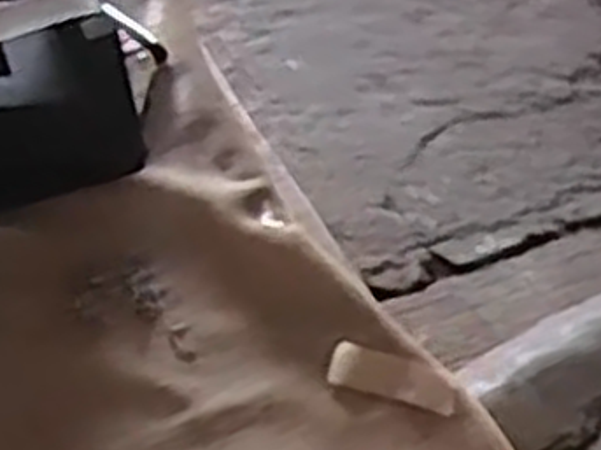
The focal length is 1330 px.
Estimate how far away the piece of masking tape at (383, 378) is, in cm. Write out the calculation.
Edges: (330, 360), (456, 395)
True size ~ 5.6 cm
Size in pixels = sqrt((456 - 330)**2 + (395 - 360)**2) = 131 px
Distance = focal length * true size / size in pixels = 1330 * 5.6 / 131 = 56.9 cm
